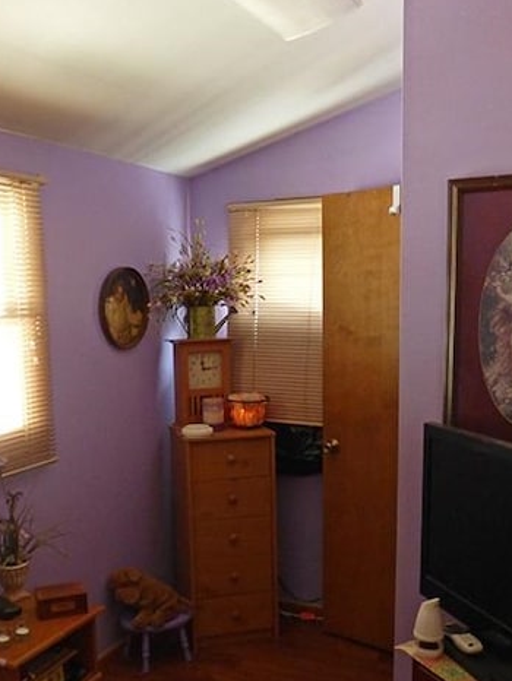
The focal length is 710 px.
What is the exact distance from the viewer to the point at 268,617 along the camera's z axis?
336 cm

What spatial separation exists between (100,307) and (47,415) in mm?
596

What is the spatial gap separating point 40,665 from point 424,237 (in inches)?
70.0

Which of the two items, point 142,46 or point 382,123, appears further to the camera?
point 382,123

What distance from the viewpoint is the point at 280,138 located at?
3720 mm

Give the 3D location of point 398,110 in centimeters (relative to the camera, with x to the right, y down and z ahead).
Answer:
(67, -107, 352)

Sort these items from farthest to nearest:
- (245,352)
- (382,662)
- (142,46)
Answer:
(245,352) → (382,662) → (142,46)

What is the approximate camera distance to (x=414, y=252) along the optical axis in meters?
2.16

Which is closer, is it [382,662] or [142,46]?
[142,46]

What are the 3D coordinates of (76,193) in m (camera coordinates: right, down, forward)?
(-0.76, -0.61, 3.06)

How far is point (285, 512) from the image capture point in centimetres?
377

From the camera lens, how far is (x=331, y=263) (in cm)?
338

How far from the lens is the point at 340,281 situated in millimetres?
3351

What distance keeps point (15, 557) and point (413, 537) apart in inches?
53.4

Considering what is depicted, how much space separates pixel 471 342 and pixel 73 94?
5.22 feet

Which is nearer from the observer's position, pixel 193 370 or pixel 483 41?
pixel 483 41

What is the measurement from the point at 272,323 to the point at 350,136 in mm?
981

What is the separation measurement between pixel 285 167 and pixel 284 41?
1.20m

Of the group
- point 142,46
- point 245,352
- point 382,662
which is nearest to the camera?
point 142,46

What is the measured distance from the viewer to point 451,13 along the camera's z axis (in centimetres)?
209

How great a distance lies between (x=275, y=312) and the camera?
12.2ft

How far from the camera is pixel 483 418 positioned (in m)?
2.06

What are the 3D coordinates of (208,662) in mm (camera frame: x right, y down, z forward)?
(-217, 1486, 3116)
